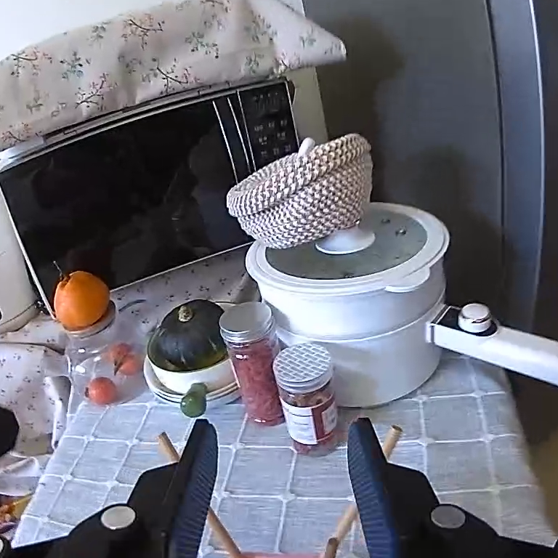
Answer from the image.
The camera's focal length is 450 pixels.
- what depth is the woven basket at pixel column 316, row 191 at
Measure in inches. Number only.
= 17.5
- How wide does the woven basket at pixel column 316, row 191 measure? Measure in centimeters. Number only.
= 9.5
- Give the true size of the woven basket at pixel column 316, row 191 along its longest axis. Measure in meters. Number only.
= 0.165
